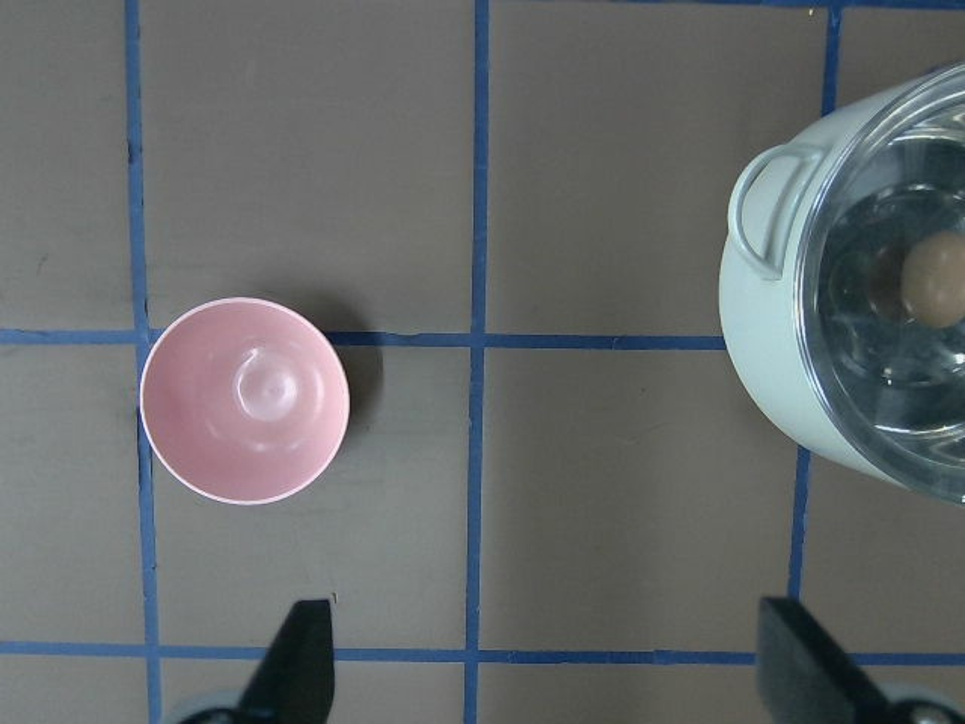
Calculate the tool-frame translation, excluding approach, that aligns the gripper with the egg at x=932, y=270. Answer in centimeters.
26 cm right, 9 cm up
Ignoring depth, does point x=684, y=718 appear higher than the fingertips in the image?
no
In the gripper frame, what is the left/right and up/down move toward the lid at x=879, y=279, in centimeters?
25 cm right, 8 cm up
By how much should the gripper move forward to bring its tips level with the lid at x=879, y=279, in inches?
12 in
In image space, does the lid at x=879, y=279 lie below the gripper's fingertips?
no
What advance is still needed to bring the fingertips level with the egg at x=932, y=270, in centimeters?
28 cm
